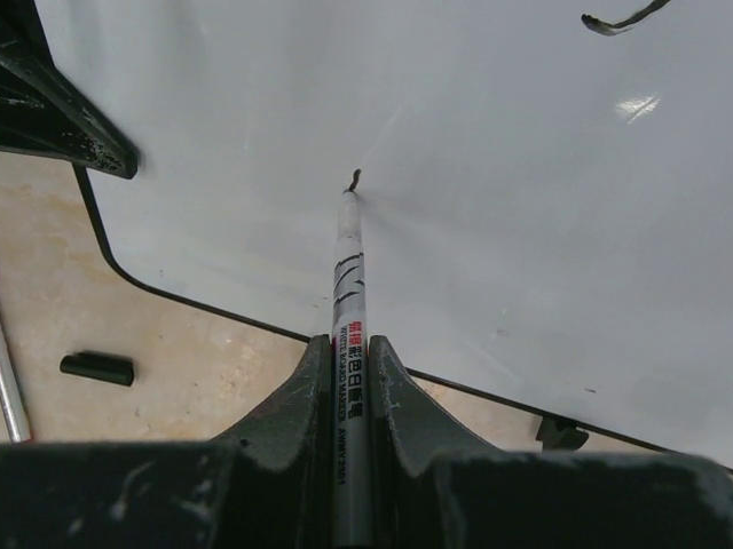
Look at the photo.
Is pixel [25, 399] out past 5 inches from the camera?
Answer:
yep
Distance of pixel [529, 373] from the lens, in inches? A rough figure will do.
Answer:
10 inches
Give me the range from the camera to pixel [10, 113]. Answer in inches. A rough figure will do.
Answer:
7 inches
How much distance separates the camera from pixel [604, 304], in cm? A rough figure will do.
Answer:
20 centimetres
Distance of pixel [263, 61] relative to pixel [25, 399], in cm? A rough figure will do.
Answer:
27 centimetres
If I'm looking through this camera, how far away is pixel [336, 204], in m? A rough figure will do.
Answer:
0.20 metres
